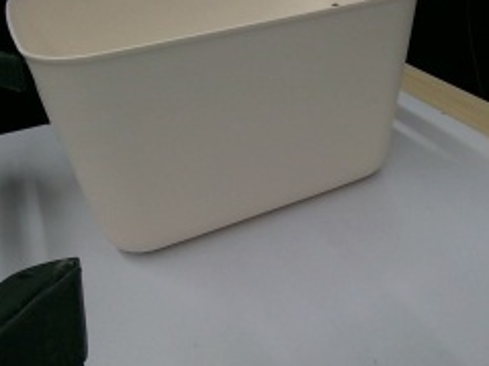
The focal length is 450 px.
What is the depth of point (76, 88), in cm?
23.0
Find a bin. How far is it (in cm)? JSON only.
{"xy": [217, 95], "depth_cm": 26.3}
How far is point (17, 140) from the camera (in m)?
0.47
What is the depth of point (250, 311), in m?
0.28
